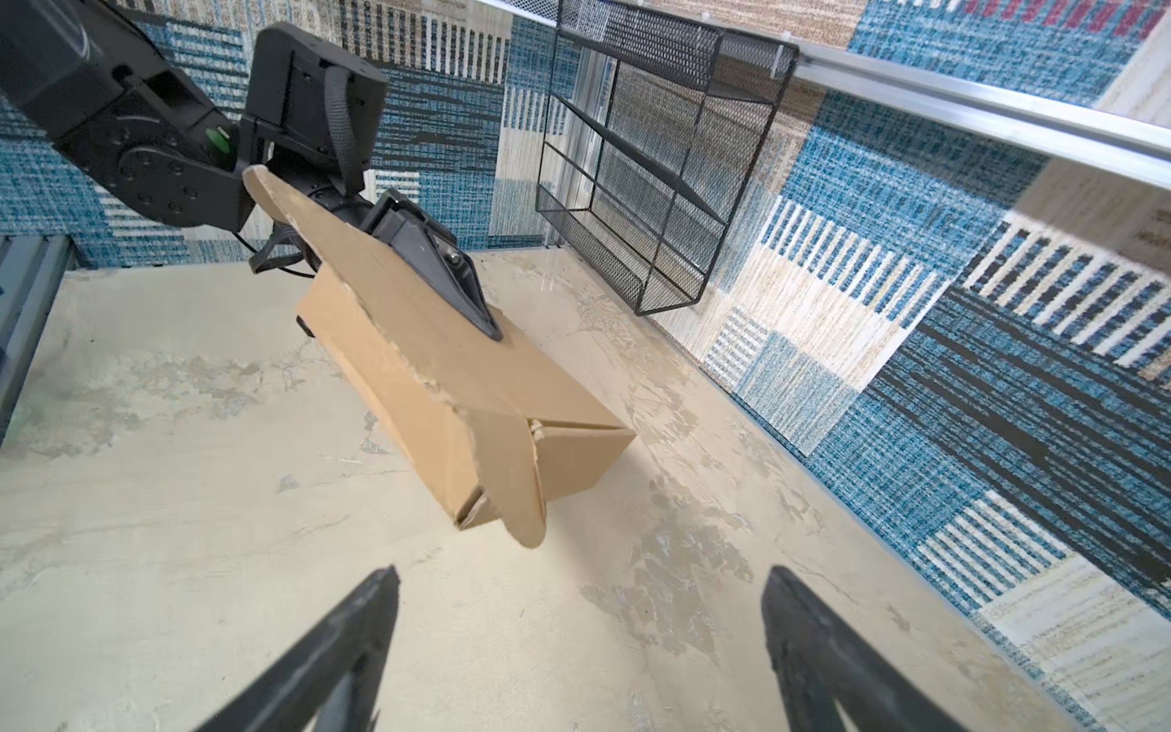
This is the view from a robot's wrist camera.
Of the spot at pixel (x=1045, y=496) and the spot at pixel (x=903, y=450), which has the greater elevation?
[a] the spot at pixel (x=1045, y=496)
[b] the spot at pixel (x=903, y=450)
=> [a] the spot at pixel (x=1045, y=496)
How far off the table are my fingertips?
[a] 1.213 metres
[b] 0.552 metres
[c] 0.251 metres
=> [c] 0.251 metres
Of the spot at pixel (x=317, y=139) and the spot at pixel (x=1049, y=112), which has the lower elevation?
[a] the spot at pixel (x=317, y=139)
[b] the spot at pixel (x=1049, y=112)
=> [a] the spot at pixel (x=317, y=139)
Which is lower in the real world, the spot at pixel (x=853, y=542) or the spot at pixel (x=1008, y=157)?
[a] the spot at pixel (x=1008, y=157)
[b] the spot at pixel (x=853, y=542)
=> [b] the spot at pixel (x=853, y=542)
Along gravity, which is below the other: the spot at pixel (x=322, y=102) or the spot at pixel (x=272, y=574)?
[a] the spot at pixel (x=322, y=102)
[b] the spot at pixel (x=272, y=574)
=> [b] the spot at pixel (x=272, y=574)
